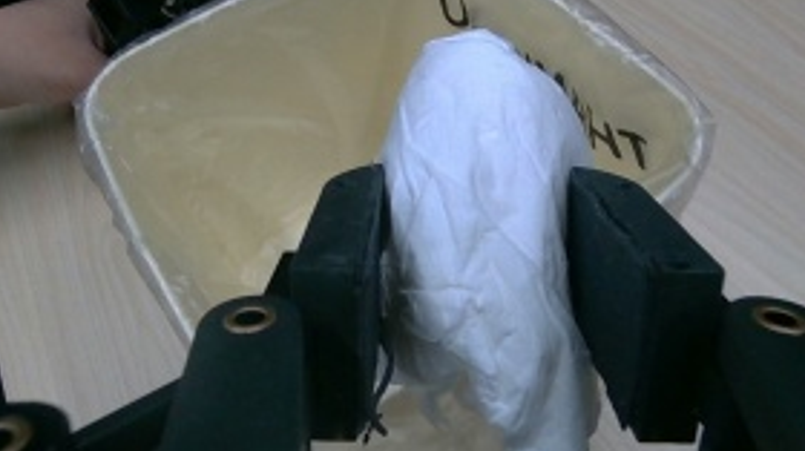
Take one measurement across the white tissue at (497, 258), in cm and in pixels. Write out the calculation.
Physical size ~ 2.5 cm
Edge pixels: (392, 261), (564, 257)
Size in pixels = sqrt((564 - 392)**2 + (261 - 257)**2) = 172 px
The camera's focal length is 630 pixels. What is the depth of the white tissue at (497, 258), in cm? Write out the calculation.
Distance from the camera = focal length * physical size / size in pixels = 630 * 2.5 / 172 = 9.2 cm
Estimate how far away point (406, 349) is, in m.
0.093
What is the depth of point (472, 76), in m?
0.102
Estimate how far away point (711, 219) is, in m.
0.329
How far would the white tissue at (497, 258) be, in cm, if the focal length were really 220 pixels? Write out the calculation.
Distance from the camera = focal length * physical size / size in pixels = 220 * 2.5 / 172 = 3.2 cm
